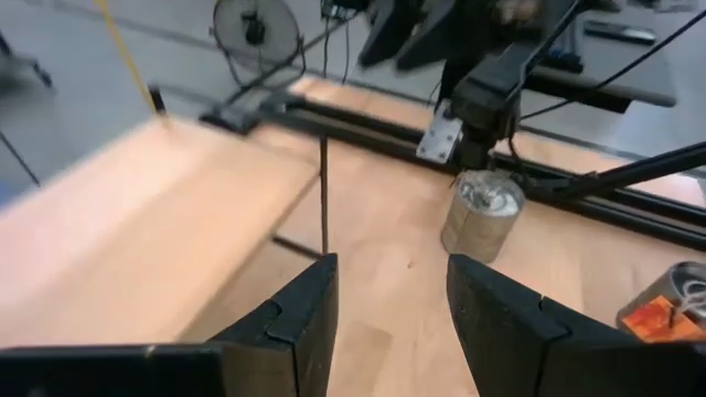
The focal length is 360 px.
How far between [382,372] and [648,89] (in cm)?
71.2

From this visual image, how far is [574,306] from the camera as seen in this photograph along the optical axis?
1.341ft

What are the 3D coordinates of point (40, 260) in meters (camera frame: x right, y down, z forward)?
(-0.220, 0.041, 0.247)

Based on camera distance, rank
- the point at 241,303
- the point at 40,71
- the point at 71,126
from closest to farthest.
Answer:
the point at 241,303 < the point at 71,126 < the point at 40,71

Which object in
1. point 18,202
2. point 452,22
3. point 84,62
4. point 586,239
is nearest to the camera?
point 452,22

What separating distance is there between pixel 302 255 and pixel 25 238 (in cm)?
25.6

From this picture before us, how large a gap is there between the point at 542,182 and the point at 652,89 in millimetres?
355

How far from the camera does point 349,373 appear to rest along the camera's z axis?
0.34m

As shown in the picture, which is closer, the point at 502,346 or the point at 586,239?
the point at 502,346

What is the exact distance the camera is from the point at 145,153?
33.2 centimetres

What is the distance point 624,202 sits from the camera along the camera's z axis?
1.699ft

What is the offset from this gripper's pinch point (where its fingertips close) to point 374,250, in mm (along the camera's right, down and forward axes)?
(14, 43, 340)

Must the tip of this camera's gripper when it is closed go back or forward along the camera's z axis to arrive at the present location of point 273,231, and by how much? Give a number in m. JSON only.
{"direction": "forward", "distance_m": 0.174}

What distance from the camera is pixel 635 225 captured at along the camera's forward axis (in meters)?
0.49

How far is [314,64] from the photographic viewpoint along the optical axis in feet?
9.06

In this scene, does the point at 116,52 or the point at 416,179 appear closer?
the point at 416,179

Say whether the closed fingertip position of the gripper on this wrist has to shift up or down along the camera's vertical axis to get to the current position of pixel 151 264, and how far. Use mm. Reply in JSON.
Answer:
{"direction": "down", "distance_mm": 25}

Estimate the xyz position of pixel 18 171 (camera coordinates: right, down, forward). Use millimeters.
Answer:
(-1637, -148, 1715)

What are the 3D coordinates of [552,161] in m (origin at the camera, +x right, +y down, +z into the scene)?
(0.325, -0.067, 0.588)

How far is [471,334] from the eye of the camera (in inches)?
3.44

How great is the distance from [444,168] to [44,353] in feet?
1.82

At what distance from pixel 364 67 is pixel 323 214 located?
0.524ft

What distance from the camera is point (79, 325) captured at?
216mm

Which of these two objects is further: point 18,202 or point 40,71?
point 40,71

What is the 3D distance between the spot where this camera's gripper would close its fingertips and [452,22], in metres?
0.22

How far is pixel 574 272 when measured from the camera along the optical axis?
44.3 cm

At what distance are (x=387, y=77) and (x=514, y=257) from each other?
7.418 feet
